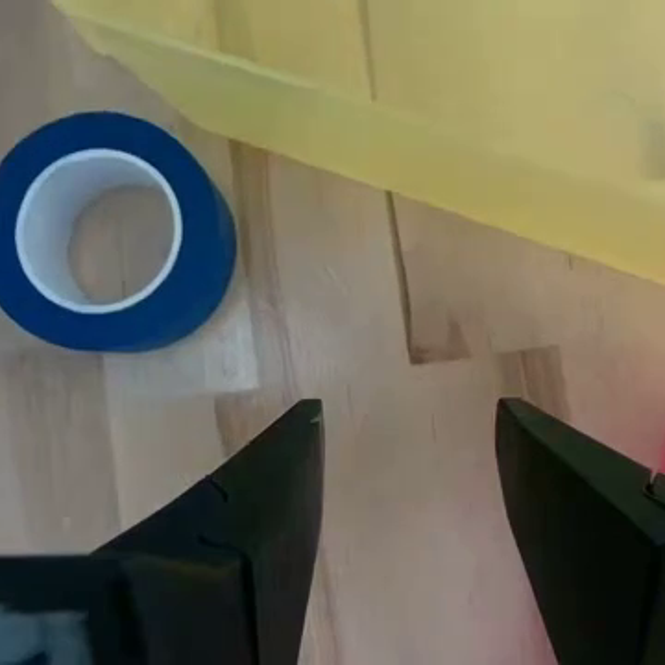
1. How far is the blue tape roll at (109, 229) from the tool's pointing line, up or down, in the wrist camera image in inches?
0.8 inches up.
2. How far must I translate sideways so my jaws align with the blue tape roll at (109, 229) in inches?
Around 3.4 inches to the left.
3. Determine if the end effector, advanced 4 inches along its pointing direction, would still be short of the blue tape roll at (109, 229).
nope
